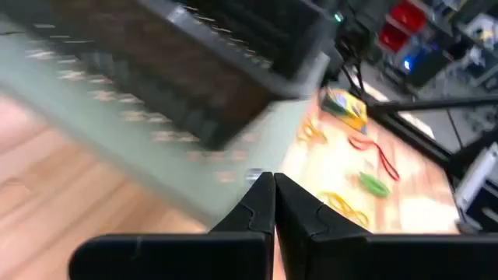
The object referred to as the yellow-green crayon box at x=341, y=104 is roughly 4 inches long.
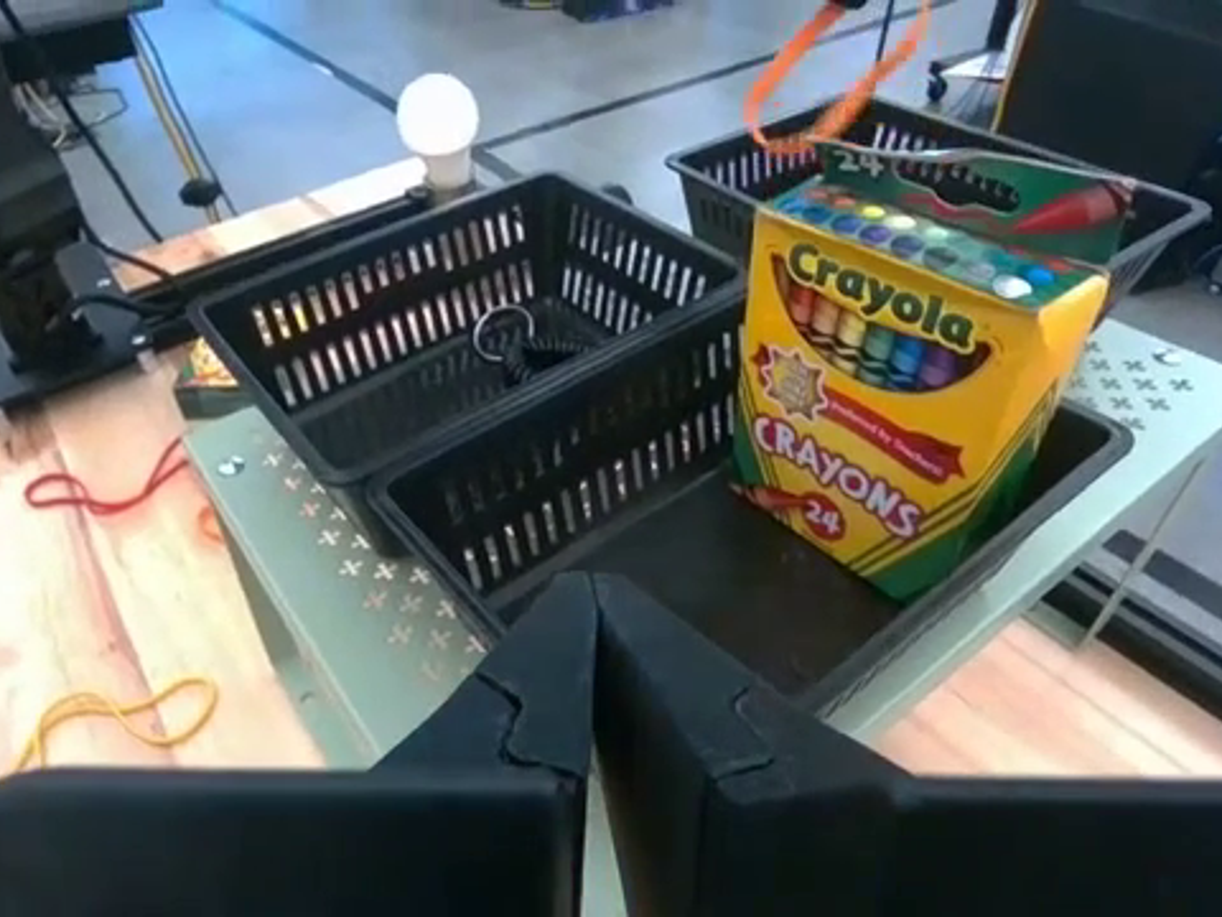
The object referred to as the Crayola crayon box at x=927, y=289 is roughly 4 inches long.
